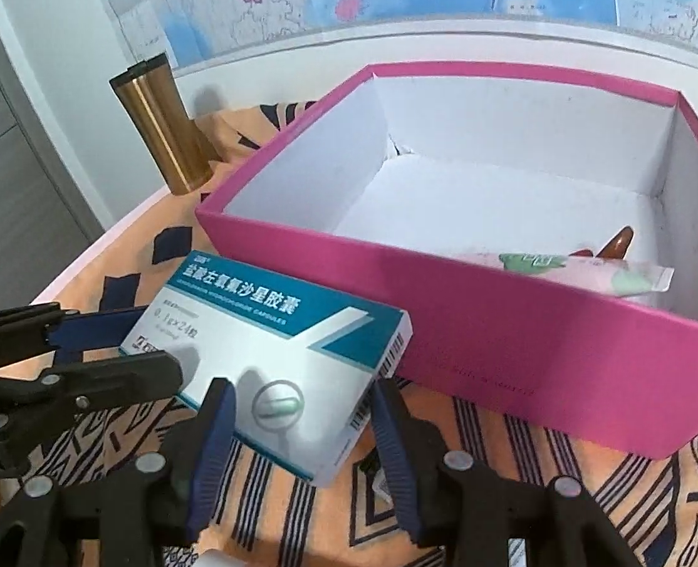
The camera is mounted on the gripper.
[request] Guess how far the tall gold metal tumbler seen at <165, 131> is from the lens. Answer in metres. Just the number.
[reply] 0.429
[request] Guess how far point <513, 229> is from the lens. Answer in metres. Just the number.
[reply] 0.280
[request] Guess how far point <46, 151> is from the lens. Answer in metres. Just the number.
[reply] 0.993
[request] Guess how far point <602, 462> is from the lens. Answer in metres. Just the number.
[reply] 0.152
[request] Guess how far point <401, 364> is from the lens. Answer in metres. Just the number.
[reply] 0.209
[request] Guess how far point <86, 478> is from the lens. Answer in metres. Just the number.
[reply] 0.197
